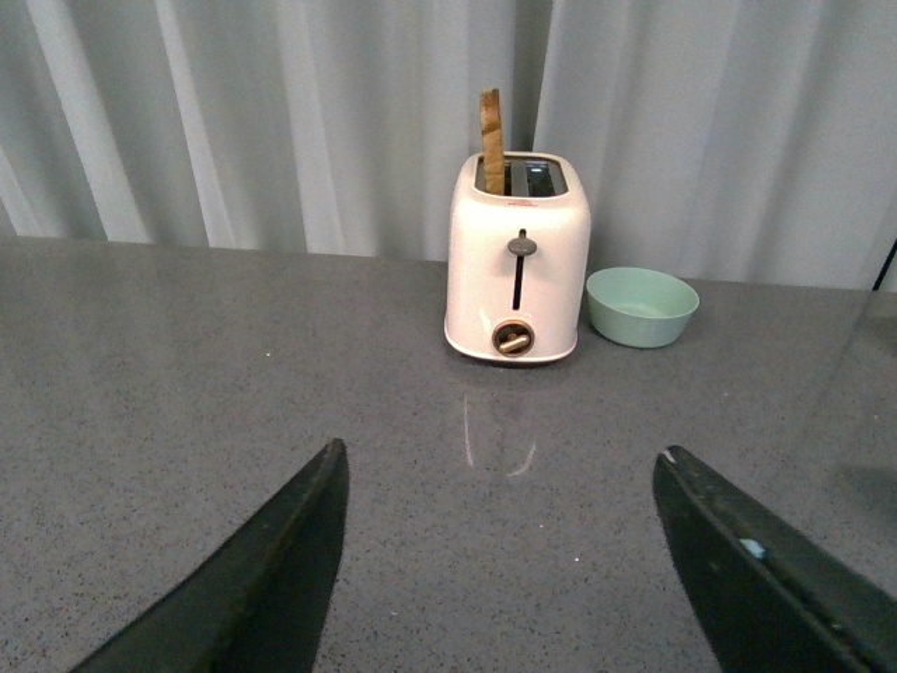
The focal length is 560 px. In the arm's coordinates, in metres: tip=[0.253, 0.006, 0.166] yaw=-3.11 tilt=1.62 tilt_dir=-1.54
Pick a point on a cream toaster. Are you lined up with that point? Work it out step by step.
Cream toaster: at (519, 244)
Where the gripper would land if it went straight down: below the image
Offset right in the image ≈ 0.053 m
Offset up in the image ≈ 0.365 m
Image right, in the arm's axes = (cos(yaw), sin(yaw)) = (cos(-3.11), sin(-3.11)) = (-1.000, -0.032)
Image up, in the arm's axes = (-sin(yaw), cos(yaw)) = (0.032, -1.000)
Move = offset right × image right + offset up × image up = 0.053 × (-1.000, -0.032) + 0.365 × (0.032, -1.000) = (-0.041, -0.367) m
Goal = tip + move = (0.253, 0.006) + (-0.041, -0.367) = (0.212, -0.361) m
Distance to move = √((-0.041)² + (-0.367)²) = 0.369 m
Lined up (within 0.02 m)? 0.369 ≥ 0.02, so no
